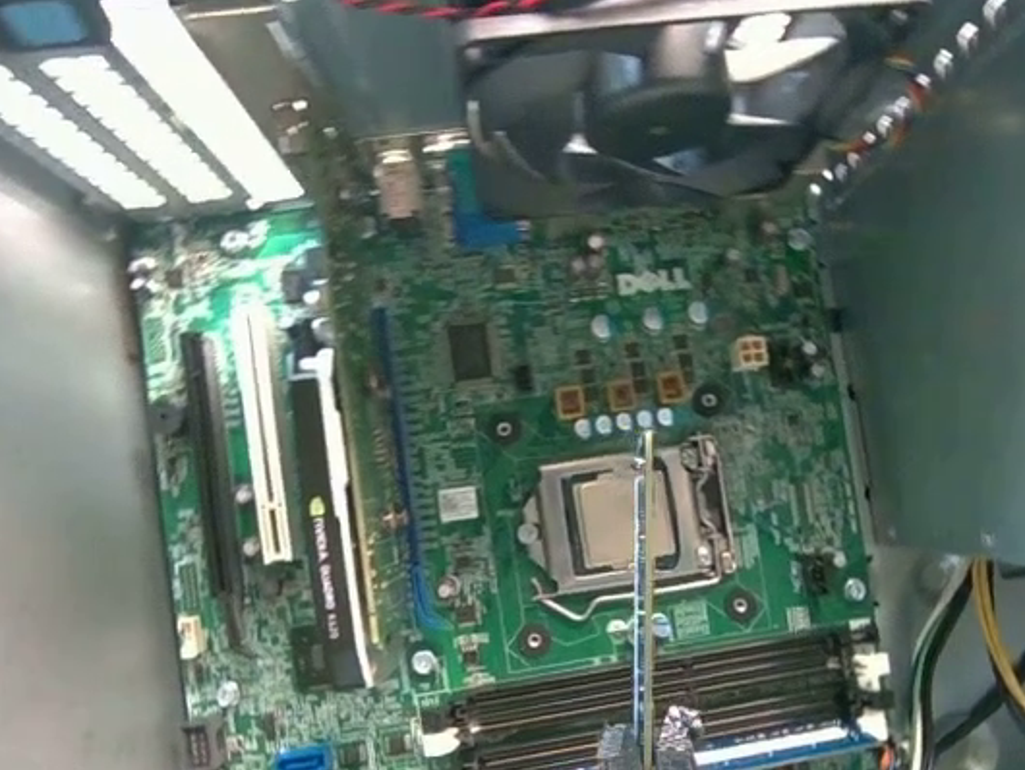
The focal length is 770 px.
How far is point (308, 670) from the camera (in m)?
0.262
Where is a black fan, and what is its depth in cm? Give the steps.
Location: (697, 111)
Edges: (469, 116), (846, 109)
Span in the image = sqrt((846 - 469)**2 + (116 - 109)**2) = 377 px
True span ~ 9.3 cm
Distance from the camera = focal length * true span / span in the image = 770 * 9.3 / 377 = 19.0 cm
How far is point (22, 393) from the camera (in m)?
0.204
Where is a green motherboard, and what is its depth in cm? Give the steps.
Location: (403, 395)
Edges: (165, 533), (848, 451)
Span in the image = sqrt((848 - 165)**2 + (533 - 451)**2) = 688 px
True span ~ 24.5 cm
Distance from the camera = focal length * true span / span in the image = 770 * 24.5 / 688 = 27.4 cm
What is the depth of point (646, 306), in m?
0.280
